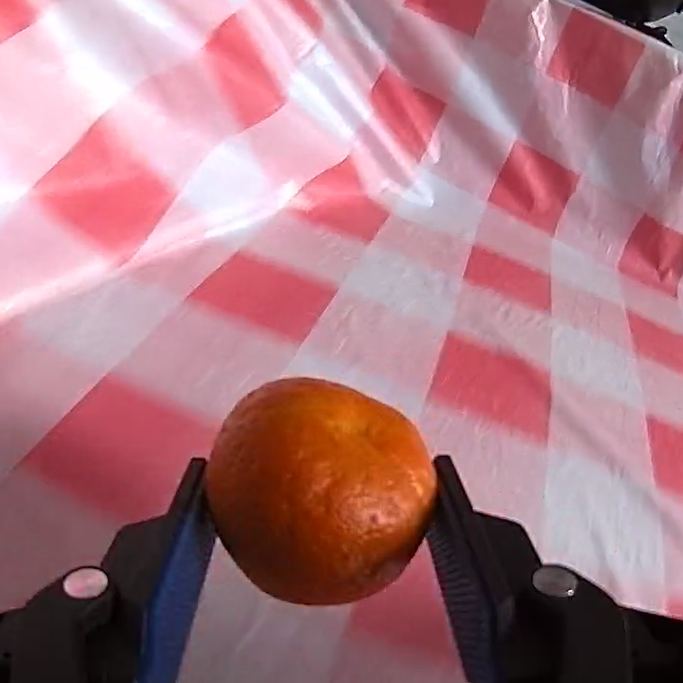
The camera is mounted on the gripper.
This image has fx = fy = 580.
How broad is the orange @ (318, 477)? No need to be exact. Don't use digits.
forty-two millimetres

